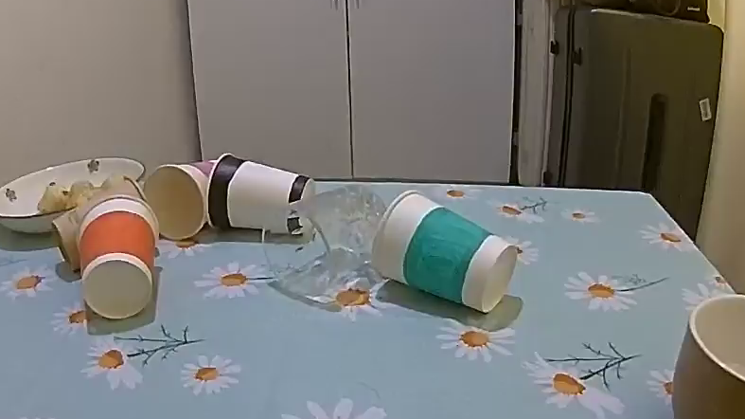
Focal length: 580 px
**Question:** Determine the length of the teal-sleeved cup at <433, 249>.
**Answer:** Around 4.1 inches

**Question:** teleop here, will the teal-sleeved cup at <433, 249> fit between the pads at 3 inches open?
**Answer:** Yep

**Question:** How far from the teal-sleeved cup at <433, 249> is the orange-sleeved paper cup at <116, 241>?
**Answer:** Around 9.4 inches

